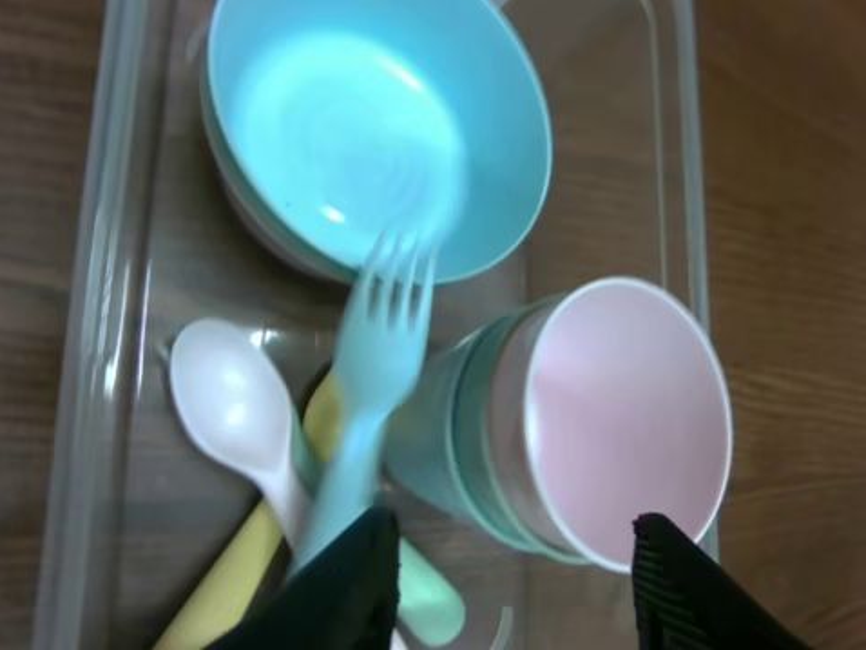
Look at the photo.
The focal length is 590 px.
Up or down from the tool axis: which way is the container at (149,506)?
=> The gripper should go down.
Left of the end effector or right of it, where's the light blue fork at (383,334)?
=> left
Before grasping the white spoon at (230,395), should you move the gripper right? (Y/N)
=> N.
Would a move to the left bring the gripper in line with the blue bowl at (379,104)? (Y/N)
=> Y.
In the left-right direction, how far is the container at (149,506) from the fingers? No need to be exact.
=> Just about 5 inches left.
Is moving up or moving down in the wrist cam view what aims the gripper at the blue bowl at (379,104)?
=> Needs to go up.
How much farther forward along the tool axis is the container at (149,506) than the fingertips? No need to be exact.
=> Something like 3 inches.
